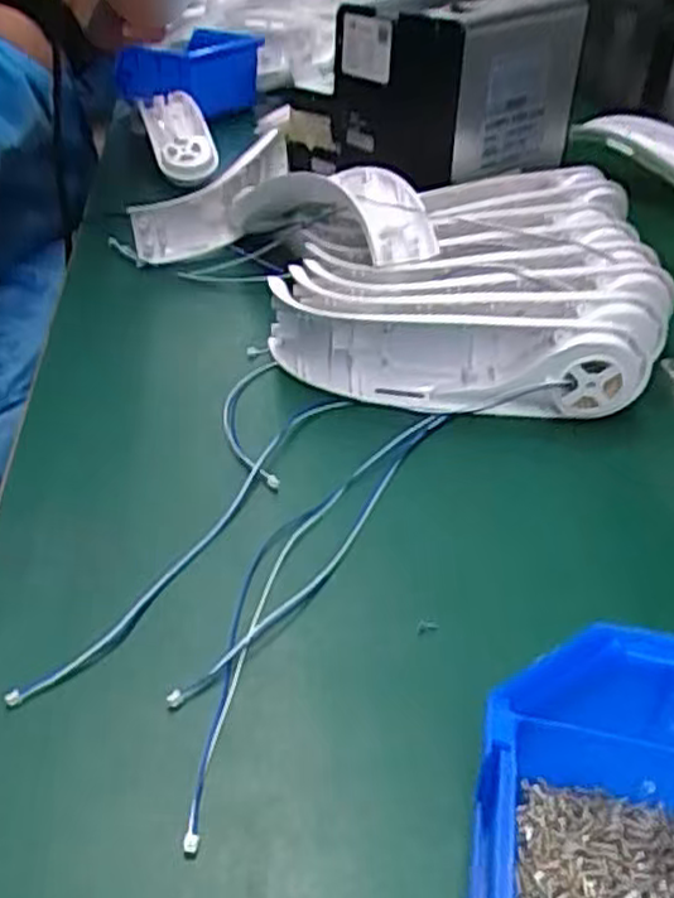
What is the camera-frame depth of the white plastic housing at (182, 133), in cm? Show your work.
Edge pixels: (165, 94), (198, 186)
Real size across the view: about 8.8 cm
Apparent size = sqrt((198 - 165)^2 + (186 - 94)^2) = 98 px
Focal length: about 870 px
Distance from the camera = focal length * real size / apparent size = 870 * 8.8 / 98 = 78.1 cm
